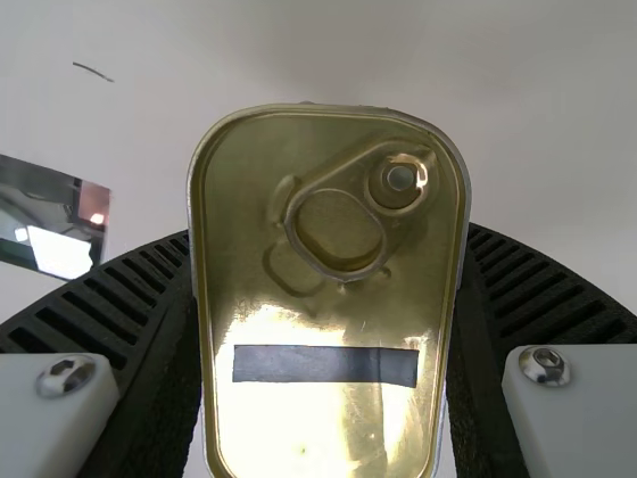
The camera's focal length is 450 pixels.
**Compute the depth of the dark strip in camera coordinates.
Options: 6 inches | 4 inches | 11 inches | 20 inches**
4 inches

